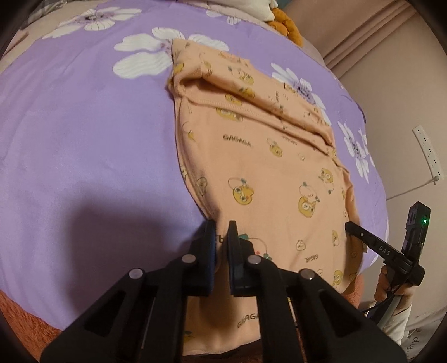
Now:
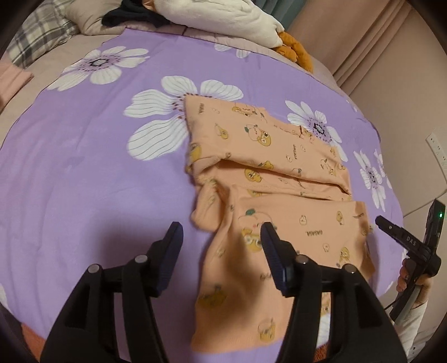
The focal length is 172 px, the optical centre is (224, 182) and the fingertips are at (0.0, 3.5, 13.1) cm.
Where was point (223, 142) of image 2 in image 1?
[206, 66]
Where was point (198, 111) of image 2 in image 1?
[184, 45]
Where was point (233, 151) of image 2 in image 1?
[214, 71]
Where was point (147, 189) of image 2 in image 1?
[126, 97]
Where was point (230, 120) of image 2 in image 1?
[214, 59]
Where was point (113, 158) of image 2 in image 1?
[98, 76]
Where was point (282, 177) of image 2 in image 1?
[264, 111]
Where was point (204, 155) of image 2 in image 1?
[186, 68]
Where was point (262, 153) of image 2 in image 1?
[243, 84]
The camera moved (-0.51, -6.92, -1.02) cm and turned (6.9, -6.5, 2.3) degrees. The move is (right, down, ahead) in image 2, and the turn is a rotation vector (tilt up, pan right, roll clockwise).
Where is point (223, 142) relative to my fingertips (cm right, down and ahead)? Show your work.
Same point in image 1: (206, 66)
Lens distortion: too large to triangulate
Depth ~ 20.1 cm
Right of the camera ~ 0.0 cm
Down from the camera ~ -4.8 cm
Offset = (right, down, depth) - fingertips = (0.0, -4.8, 20.1) - (0.0, 3.5, 13.1) = (0.0, -8.3, 7.0) cm
Between the fingers? no
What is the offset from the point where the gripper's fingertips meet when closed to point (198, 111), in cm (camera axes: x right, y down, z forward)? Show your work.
Same point in image 1: (184, 45)
Lens distortion: too large to triangulate
Depth ~ 22.0 cm
Right of the camera ~ -3.5 cm
Down from the camera ~ -9.8 cm
Offset = (right, down, depth) - fingertips = (-3.5, -9.8, 22.0) - (0.0, 3.5, 13.1) = (-3.5, -13.3, 8.9) cm
Between the fingers? no
